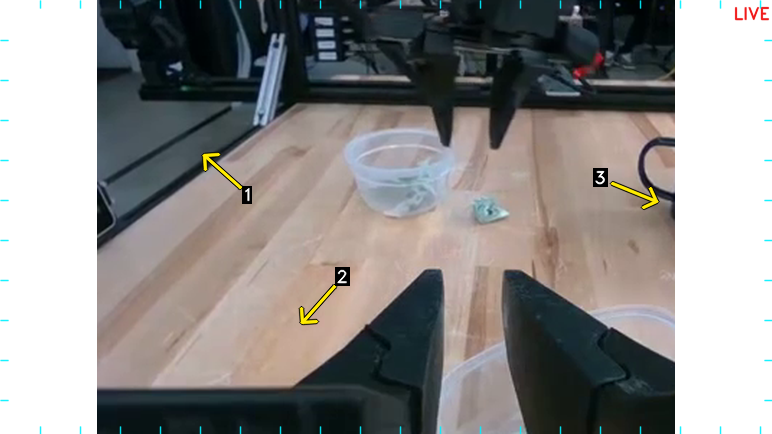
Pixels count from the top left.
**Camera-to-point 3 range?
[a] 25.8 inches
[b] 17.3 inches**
b

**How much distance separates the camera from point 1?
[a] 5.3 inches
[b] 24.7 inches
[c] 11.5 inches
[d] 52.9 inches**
b

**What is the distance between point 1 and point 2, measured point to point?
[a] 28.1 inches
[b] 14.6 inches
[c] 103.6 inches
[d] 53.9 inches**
b

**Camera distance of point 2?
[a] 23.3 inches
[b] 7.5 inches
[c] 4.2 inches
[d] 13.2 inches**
d

